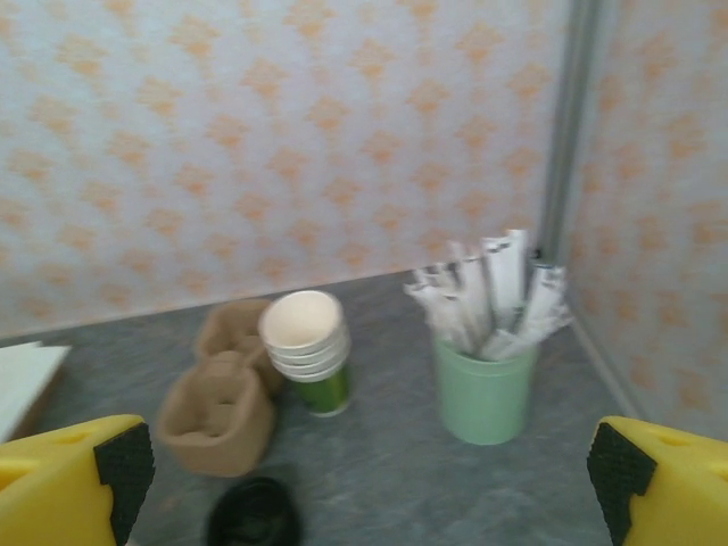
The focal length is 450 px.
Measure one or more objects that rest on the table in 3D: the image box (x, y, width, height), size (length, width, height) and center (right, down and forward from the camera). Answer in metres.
stacked paper cup: [258, 290, 92, 126]; [0.090, 0.079, 0.159]; [-0.060, 0.112, 0.550] m
green cup: [286, 356, 63, 61]; [0.066, 0.020, 0.102]; [-0.045, 0.150, 0.547] m

